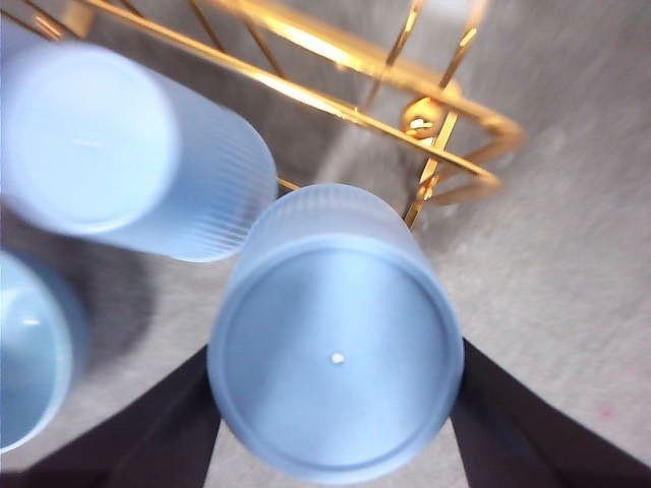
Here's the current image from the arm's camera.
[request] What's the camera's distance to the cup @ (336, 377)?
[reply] around 98 millimetres
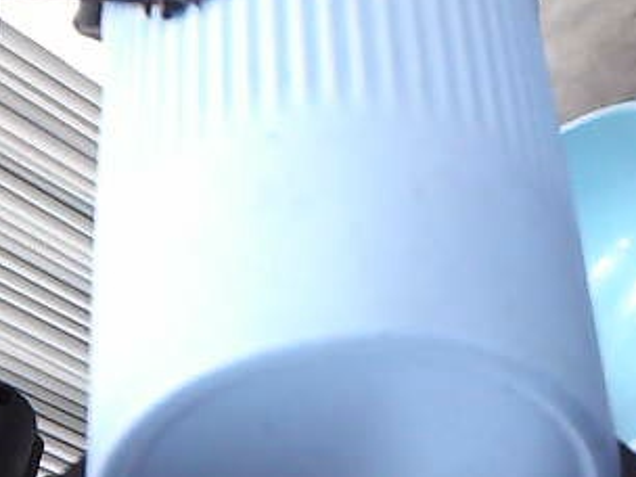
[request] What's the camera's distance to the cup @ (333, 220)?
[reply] around 87 millimetres
